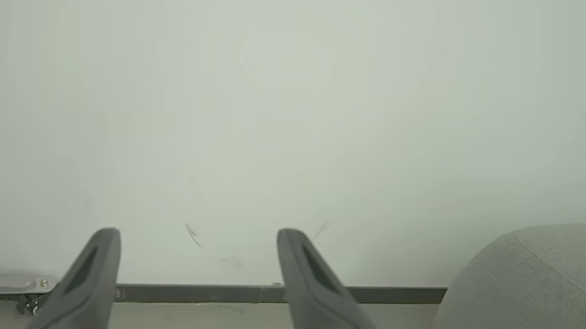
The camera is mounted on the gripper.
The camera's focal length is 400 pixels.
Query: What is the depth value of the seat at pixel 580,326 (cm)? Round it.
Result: 51 cm
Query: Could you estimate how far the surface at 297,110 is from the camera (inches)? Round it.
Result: 31 in
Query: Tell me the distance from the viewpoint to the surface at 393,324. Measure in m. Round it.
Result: 0.93 m
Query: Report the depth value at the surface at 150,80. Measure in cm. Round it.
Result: 70 cm
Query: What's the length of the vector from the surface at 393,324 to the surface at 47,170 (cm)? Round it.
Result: 82 cm
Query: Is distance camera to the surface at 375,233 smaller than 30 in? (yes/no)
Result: no
